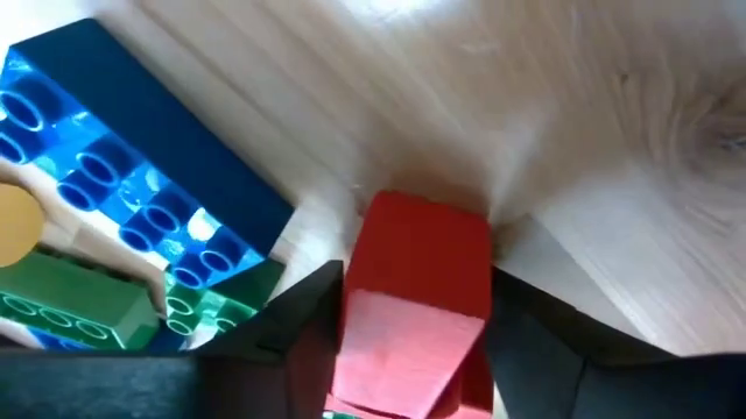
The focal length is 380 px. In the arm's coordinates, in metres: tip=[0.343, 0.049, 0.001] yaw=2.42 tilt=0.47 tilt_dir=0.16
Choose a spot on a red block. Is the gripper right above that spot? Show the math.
Red block: at (417, 303)
Spot straight below the gripper: (411, 278)
Offset right in the picture ≈ 0.006 m
Offset up in the picture ≈ 0.023 m, ignoring height (the point only appears below the landing spot because of the viewpoint)
Picture right, in the arm's axes = (cos(yaw), sin(yaw)) = (cos(2.42), sin(2.42)) = (-0.751, 0.661)
Picture up, in the arm's axes = (-sin(yaw), cos(yaw)) = (-0.661, -0.751)
Move = offset right × picture right + offset up × picture up = 0.006 × (-0.751, 0.661) + 0.023 × (-0.661, -0.751) = (-0.020, -0.013) m
Target = tip + move = (0.343, 0.049) + (-0.020, -0.013) = (0.323, 0.036) m
Distance to move = √((-0.020)² + (-0.013)²) = 0.024 m
Lined up (within 0.02 m)? 0.024 ≥ 0.02, so no
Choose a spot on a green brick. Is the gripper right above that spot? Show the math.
Green brick: at (222, 306)
Spot straight below the gripper: (411, 278)
Offset right in the picture ≈ -0.052 m
Offset up in the picture ≈ -0.010 m
Picture right, in the arm's axes = (cos(yaw), sin(yaw)) = (cos(2.42), sin(2.42)) = (-0.751, 0.661)
Picture up, in the arm's axes = (-sin(yaw), cos(yaw)) = (-0.661, -0.751)
Move = offset right × picture right + offset up × picture up = -0.052 × (-0.751, 0.661) + (-0.010) × (-0.661, -0.751) = (0.046, -0.027) m
Target = tip + move = (0.343, 0.049) + (0.046, -0.027) = (0.389, 0.022) m
Distance to move = √(0.046² + (-0.027)²) = 0.053 m
Lined up (within 0.02 m)? 0.053 ≥ 0.02, so no
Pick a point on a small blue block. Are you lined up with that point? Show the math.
Small blue block: at (94, 122)
Spot straight below the gripper: (411, 278)
Offset right in the picture ≈ -0.063 m
Offset up in the picture ≈ 0.049 m
Picture right, in the arm's axes = (cos(yaw), sin(yaw)) = (cos(2.42), sin(2.42)) = (-0.751, 0.661)
Picture up, in the arm's axes = (-sin(yaw), cos(yaw)) = (-0.661, -0.751)
Move = offset right × picture right + offset up × picture up = -0.063 × (-0.751, 0.661) + 0.049 × (-0.661, -0.751) = (0.015, -0.078) m
Target = tip + move = (0.343, 0.049) + (0.015, -0.078) = (0.358, -0.029) m
Distance to move = √(0.015² + (-0.078)²) = 0.079 m
Lined up (within 0.02 m)? 0.079 ≥ 0.02, so no
